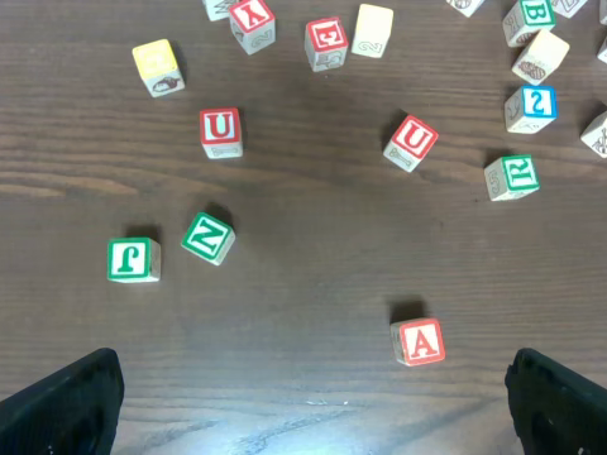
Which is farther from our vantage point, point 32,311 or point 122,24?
point 122,24

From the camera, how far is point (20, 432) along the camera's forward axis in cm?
6.7

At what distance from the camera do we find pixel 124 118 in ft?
1.171

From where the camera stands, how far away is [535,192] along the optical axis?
361 millimetres

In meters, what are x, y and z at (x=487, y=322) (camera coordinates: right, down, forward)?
(0.153, 0.079, 0.336)

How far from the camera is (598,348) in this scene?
33.6 cm

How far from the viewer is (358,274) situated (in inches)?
13.36

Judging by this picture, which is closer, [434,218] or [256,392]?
[256,392]

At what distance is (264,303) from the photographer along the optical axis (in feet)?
1.086

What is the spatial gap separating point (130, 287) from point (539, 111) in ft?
1.211

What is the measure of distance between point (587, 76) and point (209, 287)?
405 mm

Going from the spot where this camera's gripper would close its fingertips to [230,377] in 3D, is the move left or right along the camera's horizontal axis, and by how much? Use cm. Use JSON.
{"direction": "left", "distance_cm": 5.7}

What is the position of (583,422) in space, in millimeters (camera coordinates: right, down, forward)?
(46, 32, 66)

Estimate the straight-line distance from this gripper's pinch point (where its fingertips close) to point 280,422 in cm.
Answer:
24.8

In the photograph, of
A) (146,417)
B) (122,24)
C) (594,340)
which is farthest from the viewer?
(122,24)

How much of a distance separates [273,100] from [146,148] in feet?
0.387

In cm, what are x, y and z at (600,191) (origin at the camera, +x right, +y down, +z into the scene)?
(27.0, -3.3, 36.5)

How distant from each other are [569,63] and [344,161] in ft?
0.809

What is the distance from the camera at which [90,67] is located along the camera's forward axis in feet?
1.198

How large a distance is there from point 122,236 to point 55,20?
213 millimetres

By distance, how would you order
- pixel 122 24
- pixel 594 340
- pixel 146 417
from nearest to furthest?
pixel 146 417 < pixel 594 340 < pixel 122 24

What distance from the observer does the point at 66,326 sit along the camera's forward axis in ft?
1.050

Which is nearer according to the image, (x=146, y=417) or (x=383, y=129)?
(x=146, y=417)

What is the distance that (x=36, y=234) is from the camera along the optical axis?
33.3 centimetres

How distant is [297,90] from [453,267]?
0.678 ft

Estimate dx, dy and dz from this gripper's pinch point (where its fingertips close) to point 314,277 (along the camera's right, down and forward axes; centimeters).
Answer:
(0.8, 0.7, 24.2)

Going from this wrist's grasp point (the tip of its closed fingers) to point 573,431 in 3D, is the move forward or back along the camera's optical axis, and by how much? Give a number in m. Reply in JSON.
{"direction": "back", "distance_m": 0.027}
